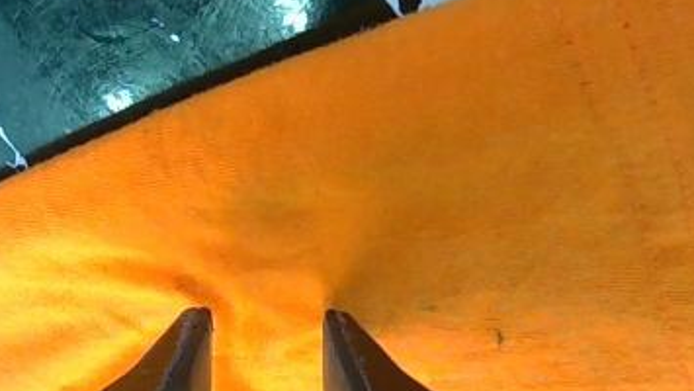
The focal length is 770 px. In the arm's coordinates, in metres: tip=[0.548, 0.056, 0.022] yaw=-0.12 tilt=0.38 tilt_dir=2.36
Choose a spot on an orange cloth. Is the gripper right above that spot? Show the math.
Orange cloth: pixel (581, 184)
Going straight down, the gripper lands at: (277, 298)
Error right in the image ≈ 0.051 m
Error up in the image ≈ 0.038 m
Image right, in the arm's axes = (cos(yaw), sin(yaw)) = (cos(-0.12), sin(-0.12)) = (0.993, -0.120)
Image up, in the arm's axes = (-sin(yaw), cos(yaw)) = (0.120, 0.993)
Move = error right · image right + error up · image up = 0.051 · (0.993, -0.120) + 0.038 · (0.120, 0.993) = (0.055, 0.032) m
New position = tip + move = (0.548, 0.056) + (0.055, 0.032) = (0.603, 0.088) m
Length of the move = √(0.055² + 0.032²) = 0.064 m
Lined up (within 0.02 m)? 0.064 ≥ 0.02, so no
